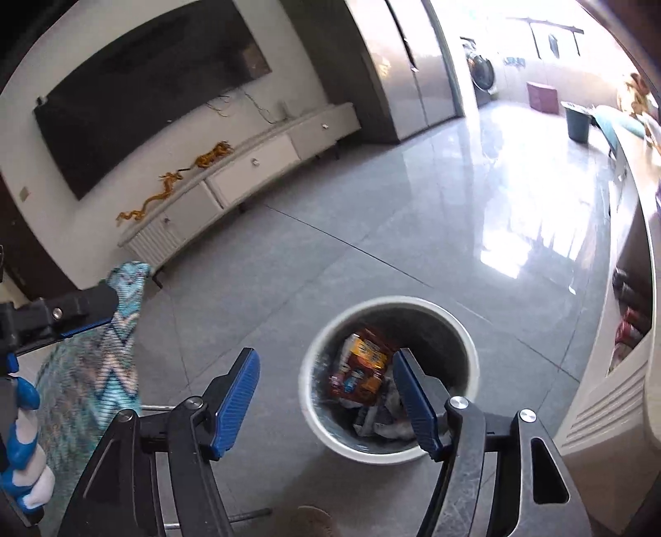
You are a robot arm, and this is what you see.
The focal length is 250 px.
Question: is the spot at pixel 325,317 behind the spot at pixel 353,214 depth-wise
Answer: no

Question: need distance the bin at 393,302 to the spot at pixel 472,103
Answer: 2.628 m

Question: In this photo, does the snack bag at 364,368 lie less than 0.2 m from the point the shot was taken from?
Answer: no

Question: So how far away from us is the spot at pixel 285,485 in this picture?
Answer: 0.460 m

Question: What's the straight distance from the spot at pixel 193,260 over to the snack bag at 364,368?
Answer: 1.393 m

